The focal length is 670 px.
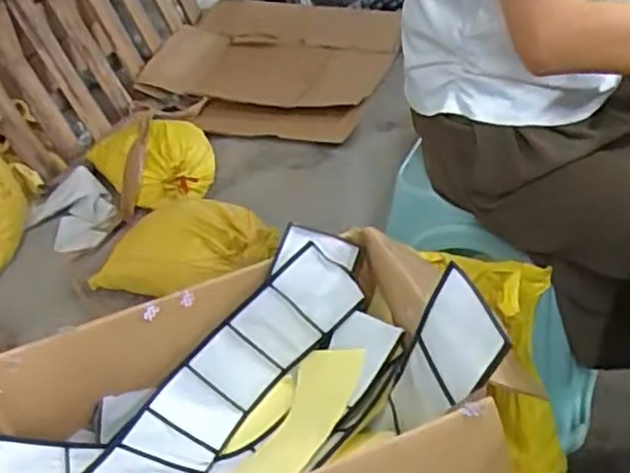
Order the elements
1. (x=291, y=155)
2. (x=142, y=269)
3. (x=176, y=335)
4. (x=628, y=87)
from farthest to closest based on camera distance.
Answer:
(x=291, y=155) → (x=142, y=269) → (x=628, y=87) → (x=176, y=335)

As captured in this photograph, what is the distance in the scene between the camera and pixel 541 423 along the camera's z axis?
85.8 cm

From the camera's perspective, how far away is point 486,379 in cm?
55.8

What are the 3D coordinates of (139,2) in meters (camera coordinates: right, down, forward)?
(-0.671, -0.898, 2.576)

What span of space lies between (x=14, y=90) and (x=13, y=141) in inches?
6.52

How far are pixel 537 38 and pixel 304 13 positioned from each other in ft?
6.405

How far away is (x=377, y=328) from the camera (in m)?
0.729

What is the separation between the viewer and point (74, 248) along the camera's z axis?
176.0 centimetres

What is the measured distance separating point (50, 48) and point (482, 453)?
203.0 cm

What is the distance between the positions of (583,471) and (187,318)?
0.719 metres

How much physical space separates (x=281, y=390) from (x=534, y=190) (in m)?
0.379

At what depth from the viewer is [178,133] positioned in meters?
1.891

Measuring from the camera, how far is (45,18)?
83.99 inches

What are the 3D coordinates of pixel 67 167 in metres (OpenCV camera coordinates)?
(-0.724, -0.202, 1.973)

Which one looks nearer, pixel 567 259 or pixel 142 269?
pixel 567 259

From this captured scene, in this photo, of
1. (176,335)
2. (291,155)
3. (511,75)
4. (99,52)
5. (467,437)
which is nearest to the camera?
(467,437)

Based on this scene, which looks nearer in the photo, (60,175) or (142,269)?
(142,269)

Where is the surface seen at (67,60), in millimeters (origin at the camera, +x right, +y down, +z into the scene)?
(-809, -577, 2203)

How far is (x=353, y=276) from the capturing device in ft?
2.470

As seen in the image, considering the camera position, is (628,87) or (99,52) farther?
(99,52)

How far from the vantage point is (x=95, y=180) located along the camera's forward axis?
1.924 m

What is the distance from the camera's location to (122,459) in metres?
0.636

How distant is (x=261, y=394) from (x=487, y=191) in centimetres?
37.2
